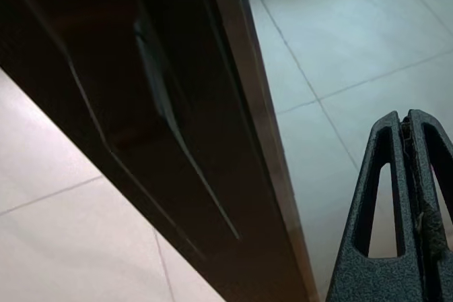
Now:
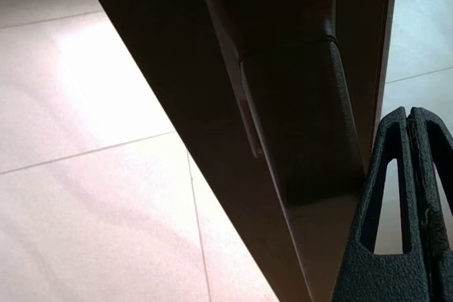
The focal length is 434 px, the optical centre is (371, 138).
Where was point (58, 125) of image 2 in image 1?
[6, 176]
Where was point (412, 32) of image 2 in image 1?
[353, 42]
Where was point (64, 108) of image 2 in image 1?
[10, 158]
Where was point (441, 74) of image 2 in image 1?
[385, 78]
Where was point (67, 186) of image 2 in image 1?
[21, 236]
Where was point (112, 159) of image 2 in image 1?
[65, 203]
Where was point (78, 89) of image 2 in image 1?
[23, 138]
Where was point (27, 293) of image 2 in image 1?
out of view
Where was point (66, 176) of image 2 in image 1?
[19, 226]
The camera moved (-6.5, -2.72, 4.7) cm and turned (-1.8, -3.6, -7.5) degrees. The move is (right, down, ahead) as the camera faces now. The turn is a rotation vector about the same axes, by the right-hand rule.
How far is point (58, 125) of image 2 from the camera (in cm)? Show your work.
In image 1: (6, 176)
Lens distortion: too large to triangulate
Depth ≈ 129.5 cm
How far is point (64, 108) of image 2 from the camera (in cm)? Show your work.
In image 1: (10, 158)
Lens distortion: too large to triangulate
Depth ≈ 132.4 cm
